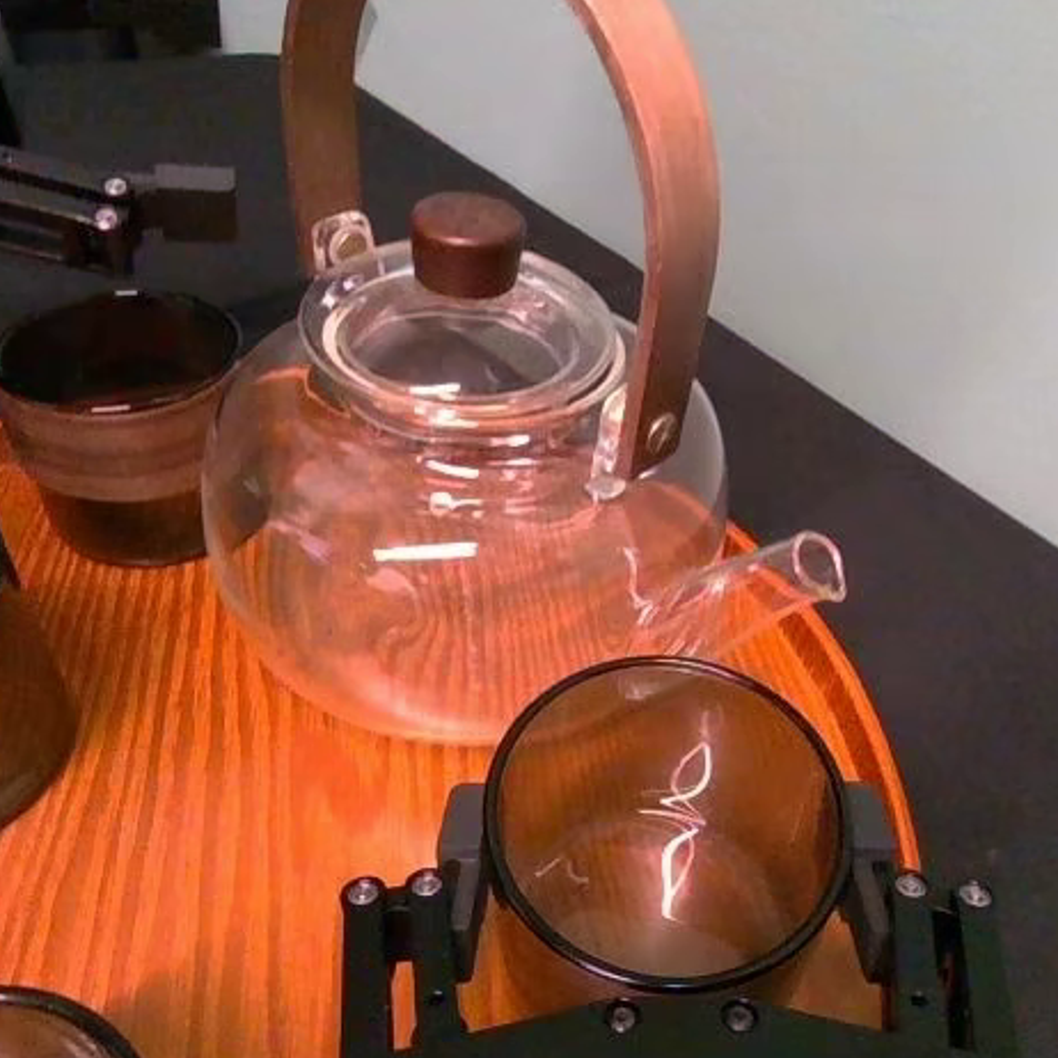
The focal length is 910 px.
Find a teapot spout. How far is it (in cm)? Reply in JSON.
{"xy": [724, 603], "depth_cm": 20.8}
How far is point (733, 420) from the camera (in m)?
0.389
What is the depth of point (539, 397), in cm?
20.9
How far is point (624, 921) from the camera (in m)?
0.188
